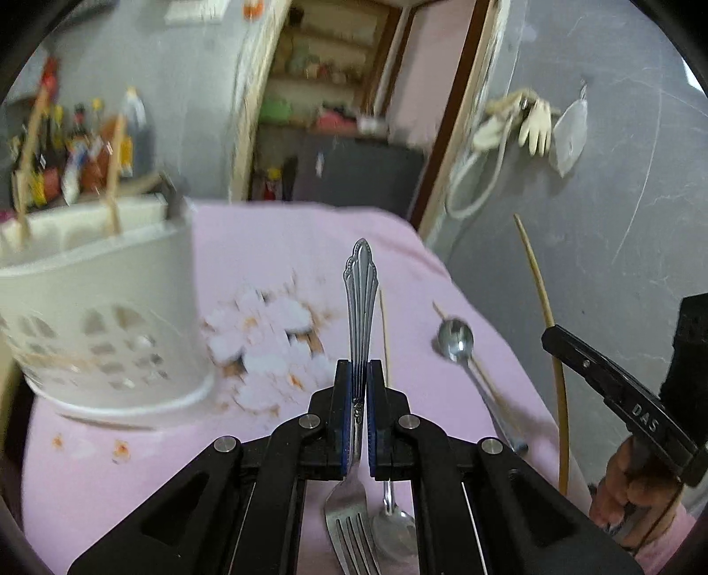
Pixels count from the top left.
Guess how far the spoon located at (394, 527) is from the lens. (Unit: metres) 0.121 metres
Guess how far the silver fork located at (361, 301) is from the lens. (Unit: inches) 5.2 inches
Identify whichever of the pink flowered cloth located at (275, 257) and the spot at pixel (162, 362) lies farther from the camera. the pink flowered cloth located at (275, 257)
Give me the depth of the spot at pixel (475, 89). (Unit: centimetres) 69.4 centimetres
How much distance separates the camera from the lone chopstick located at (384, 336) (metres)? 0.269 metres
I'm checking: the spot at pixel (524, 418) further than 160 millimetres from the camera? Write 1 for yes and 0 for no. 1
